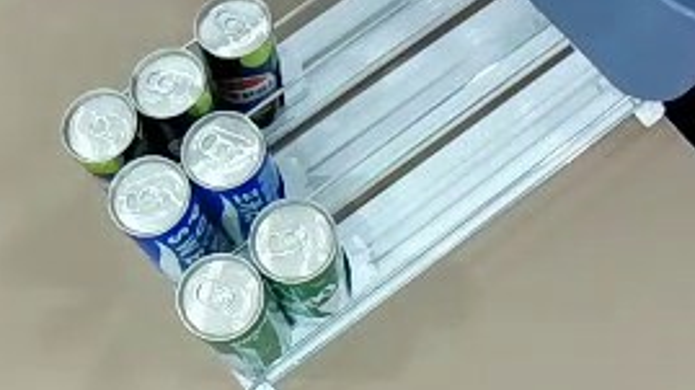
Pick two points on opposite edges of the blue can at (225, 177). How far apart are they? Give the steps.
Physical size: about 4.8 cm
Opposite edges: (202, 193), (268, 148)
Apparent size = sqrt((268 - 202)^2 + (193 - 148)^2) = 80 px
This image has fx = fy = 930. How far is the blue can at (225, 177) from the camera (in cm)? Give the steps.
Depth = focal length * physical size / apparent size = 930 * 4.8 / 80 = 55.8 cm
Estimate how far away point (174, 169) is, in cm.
56.0
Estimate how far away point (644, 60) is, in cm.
41.4
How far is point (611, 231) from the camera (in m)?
0.66
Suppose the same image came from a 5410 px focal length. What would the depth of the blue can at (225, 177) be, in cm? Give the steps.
Depth = focal length * physical size / apparent size = 5410 * 4.8 / 80 = 324.6 cm
